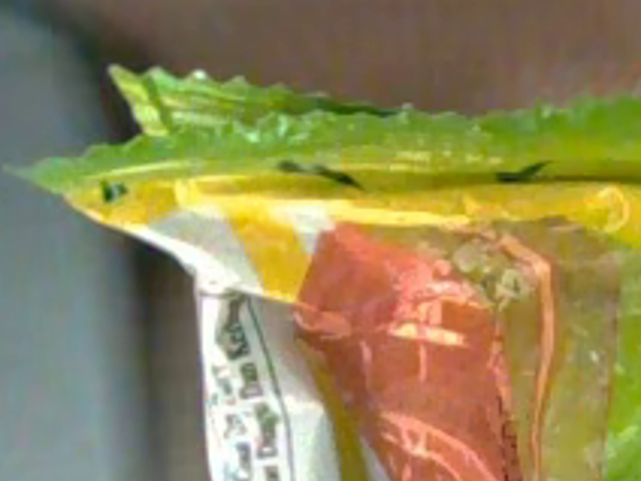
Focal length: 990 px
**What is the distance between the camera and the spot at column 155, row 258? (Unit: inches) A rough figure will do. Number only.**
6

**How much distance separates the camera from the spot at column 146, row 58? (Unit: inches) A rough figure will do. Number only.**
5

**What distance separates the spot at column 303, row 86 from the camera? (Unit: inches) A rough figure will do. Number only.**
5

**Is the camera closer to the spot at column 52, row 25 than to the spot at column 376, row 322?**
no

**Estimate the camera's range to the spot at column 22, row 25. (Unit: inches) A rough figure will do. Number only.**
6

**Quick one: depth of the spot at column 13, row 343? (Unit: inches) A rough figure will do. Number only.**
6

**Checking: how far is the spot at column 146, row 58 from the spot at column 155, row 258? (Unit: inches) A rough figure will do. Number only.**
1

